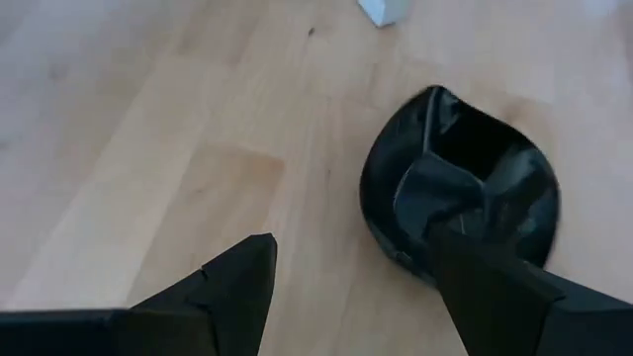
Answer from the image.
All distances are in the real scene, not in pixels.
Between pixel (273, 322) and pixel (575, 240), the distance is 14.9cm.
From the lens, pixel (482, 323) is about 7.6cm away.
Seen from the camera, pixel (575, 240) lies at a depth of 15.4cm.
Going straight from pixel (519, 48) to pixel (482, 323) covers 20.0cm.
